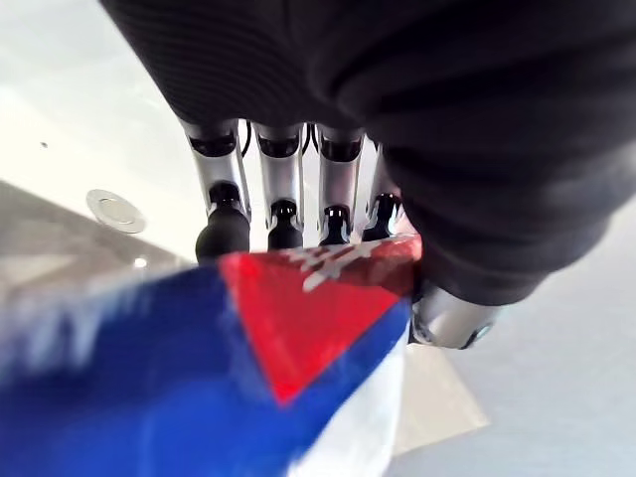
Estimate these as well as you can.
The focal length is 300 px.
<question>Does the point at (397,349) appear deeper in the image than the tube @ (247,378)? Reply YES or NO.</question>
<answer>YES</answer>
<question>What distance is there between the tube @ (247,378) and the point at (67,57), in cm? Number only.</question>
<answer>35.2</answer>
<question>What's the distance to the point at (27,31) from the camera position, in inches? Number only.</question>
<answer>9.4</answer>
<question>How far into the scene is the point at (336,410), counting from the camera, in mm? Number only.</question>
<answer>80</answer>
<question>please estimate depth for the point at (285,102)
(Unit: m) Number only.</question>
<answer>0.071</answer>
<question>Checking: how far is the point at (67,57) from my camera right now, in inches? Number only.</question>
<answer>10.3</answer>
